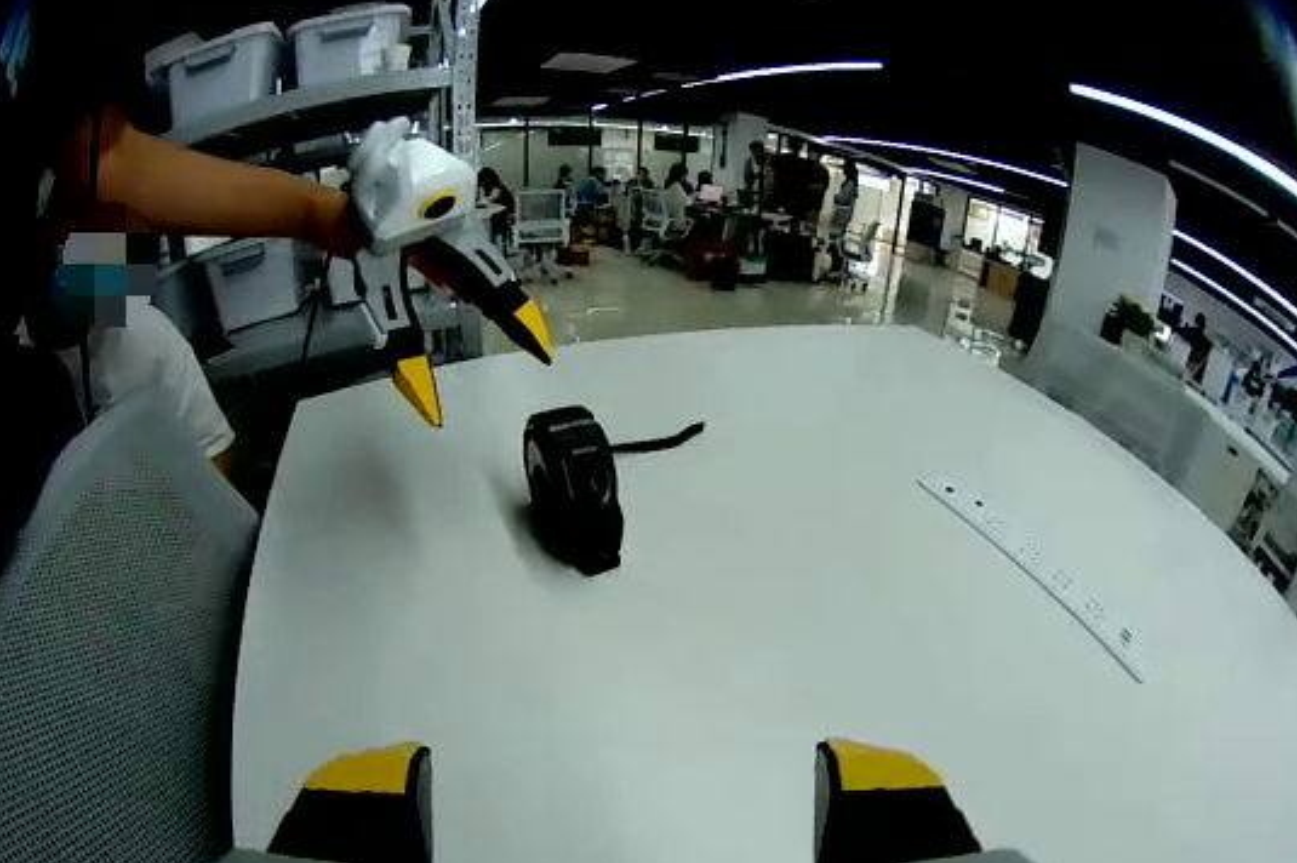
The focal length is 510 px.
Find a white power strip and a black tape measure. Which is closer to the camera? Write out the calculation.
White power strip: at (970, 507), depth ~ 40.5 cm
Black tape measure: at (566, 452), depth ~ 30.7 cm
Compare the depths: 30.7 < 40.5
Answer: black tape measure
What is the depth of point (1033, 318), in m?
3.582
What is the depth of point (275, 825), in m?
0.171
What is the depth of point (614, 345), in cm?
68.6
